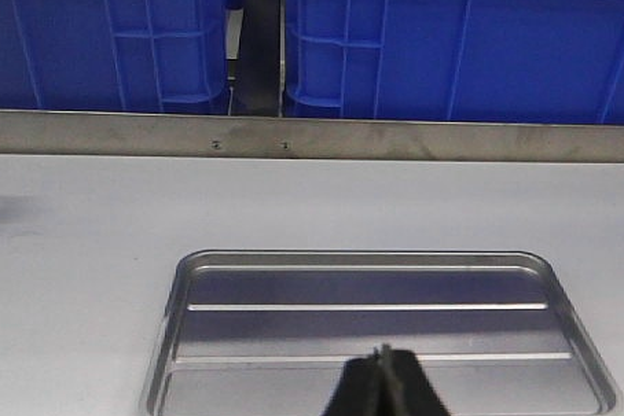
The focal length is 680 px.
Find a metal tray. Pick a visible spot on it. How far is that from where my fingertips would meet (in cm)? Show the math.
Where the fingertips would meet: pixel (387, 406), depth ≈ 11.7 cm
Metal tray: pixel (261, 326), depth ≈ 38.8 cm
Ahead = object depth - fingertip depth = 38.8 - 11.7 = 27.1 cm
Right of the fingertips ≈ -6.5 cm
Down from the fingertips ≈ 2.9 cm
Straight-line distance = √(ahead² + right² + down²) = √(27.1² + (-6.5)² + 2.9²) = 28.0 cm
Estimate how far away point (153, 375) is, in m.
0.343
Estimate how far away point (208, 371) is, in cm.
35.5
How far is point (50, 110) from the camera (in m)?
0.551
